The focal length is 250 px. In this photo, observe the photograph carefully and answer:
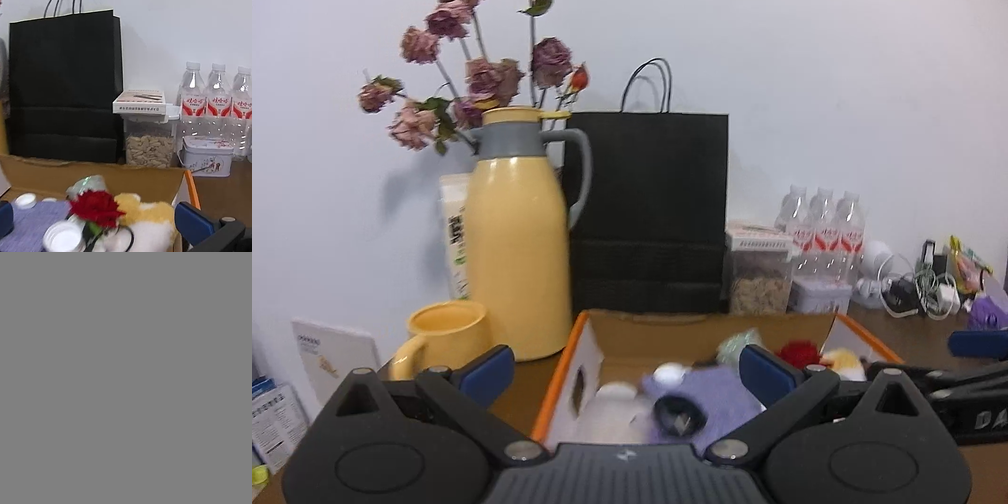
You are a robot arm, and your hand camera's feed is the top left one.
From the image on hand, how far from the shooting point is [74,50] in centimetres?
48.6

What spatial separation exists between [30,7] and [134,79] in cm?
33.5

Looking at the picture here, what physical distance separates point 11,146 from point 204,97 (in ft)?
1.554

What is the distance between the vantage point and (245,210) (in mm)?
368

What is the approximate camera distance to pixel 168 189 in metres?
0.369

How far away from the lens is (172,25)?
1.812 feet

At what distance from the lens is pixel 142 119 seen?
470 mm

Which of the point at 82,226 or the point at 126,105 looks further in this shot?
the point at 126,105

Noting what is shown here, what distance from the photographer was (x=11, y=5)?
1.885 feet

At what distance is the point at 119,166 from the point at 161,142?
0.483 feet

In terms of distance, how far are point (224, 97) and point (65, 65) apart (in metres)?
0.355

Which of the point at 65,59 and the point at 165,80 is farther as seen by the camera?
the point at 165,80

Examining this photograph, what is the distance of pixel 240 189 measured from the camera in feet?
1.435

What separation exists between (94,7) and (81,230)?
51.6 cm

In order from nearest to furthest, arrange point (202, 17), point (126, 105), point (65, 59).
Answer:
point (126, 105), point (65, 59), point (202, 17)

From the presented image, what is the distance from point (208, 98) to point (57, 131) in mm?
347

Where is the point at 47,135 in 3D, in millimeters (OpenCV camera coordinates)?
(-175, 21, 537)

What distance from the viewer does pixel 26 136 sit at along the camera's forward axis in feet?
1.792

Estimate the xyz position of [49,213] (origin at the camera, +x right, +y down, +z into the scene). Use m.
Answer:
(-0.099, 0.113, 0.298)

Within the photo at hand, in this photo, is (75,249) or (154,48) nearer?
(75,249)

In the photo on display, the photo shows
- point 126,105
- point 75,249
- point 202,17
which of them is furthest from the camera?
point 202,17

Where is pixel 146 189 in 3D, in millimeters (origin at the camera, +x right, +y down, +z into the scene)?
(33, 98, 374)

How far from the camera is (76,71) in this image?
495 mm
